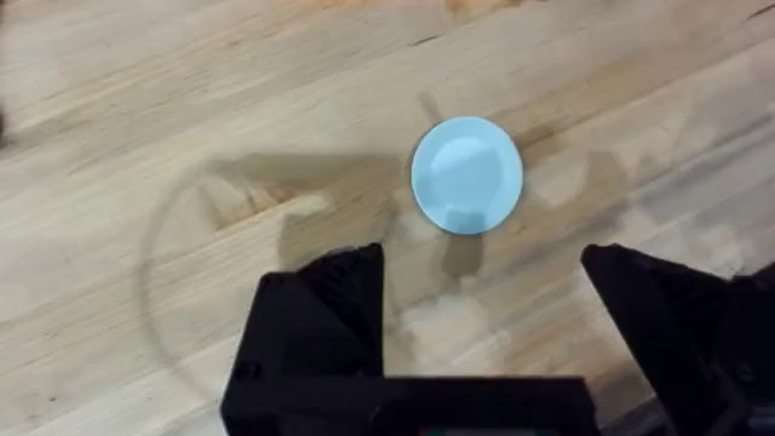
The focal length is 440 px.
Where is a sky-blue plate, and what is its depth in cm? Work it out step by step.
Location: (468, 173)
Edges: (466, 116), (466, 234)
Apparent size = 234 − 116 = 118 px
Real size ≈ 11.4 cm
Depth = focal length × real size ÷ apparent size = 440 × 11.4 ÷ 118 = 42.5 cm
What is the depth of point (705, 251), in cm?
49.6
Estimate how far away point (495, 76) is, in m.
0.441
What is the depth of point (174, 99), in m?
0.383
